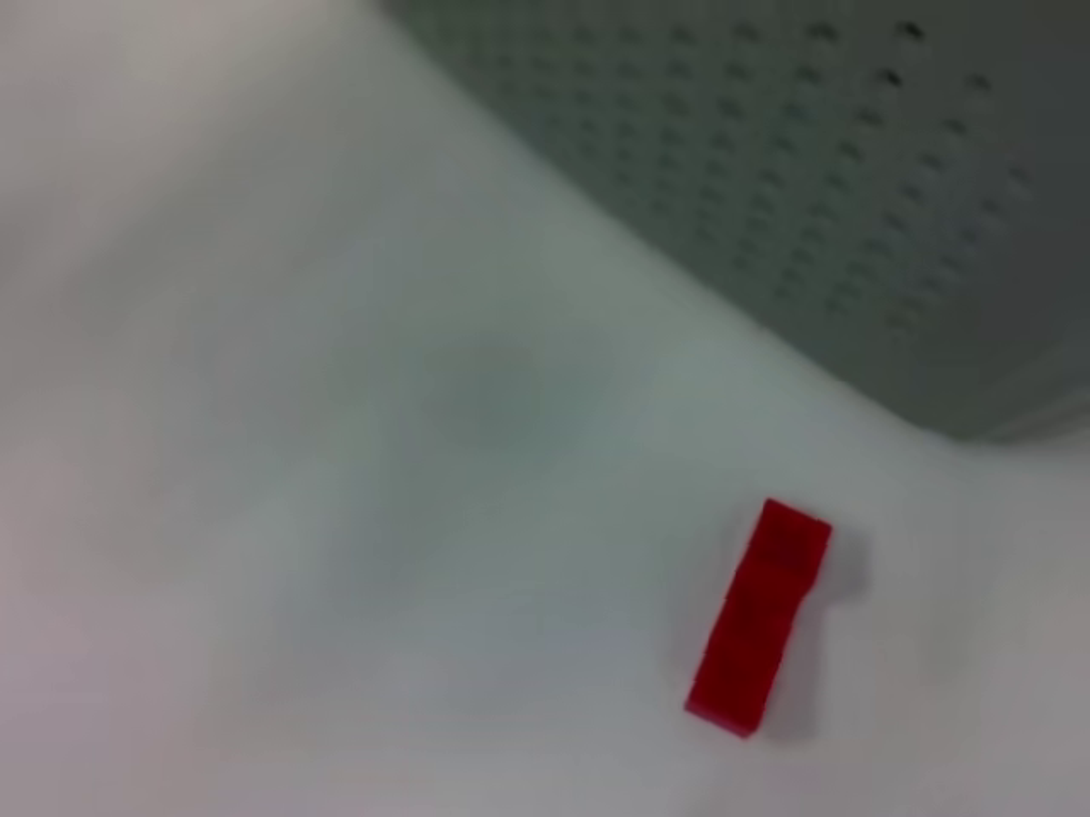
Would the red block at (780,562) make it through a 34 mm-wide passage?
yep
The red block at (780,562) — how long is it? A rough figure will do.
5 cm
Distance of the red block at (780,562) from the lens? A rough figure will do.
23 cm
